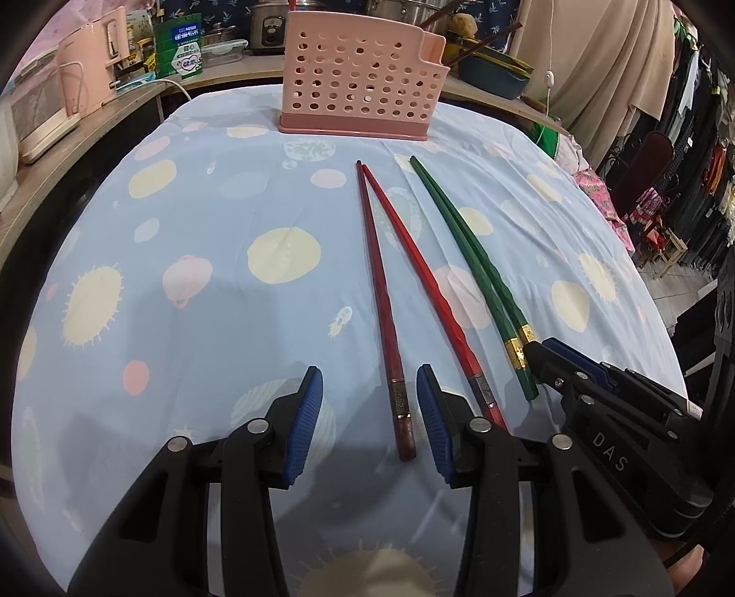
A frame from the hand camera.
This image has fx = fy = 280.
So how far away from us is the spot at pixel (x=434, y=498) in this picture in millimetres? Format: JSON
=> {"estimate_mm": 104}
If you stretched a string from the spot at pixel (x=434, y=498) straight to the spot at pixel (x=213, y=205), how long would it be in millimetres? Format: JSON
=> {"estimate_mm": 232}
the spot at pixel (x=392, y=402) vs the spot at pixel (x=448, y=230), which is further away
Format: JSON
=> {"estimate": "spot at pixel (x=448, y=230)"}
Check if the spot at pixel (x=213, y=205) is closer to camera than the spot at pixel (x=189, y=377). Format: JSON
=> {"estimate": false}
Would the spot at pixel (x=151, y=187) be farther from the viewpoint than the spot at pixel (x=395, y=86)? Format: JSON
=> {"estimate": false}
What's the as-the-crow-flies distance from the spot at pixel (x=448, y=230) to the spot at pixel (x=151, y=187) in millimetres? Format: JSON
=> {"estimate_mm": 262}
If I drew a straight line from the spot at pixel (x=392, y=402) to the spot at pixel (x=189, y=377), how long would it be in millimetres? Format: JSON
=> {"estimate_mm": 101}
